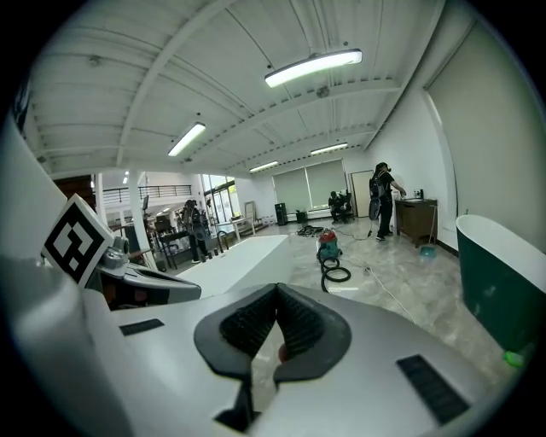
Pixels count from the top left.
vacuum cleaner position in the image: x=328, y=246
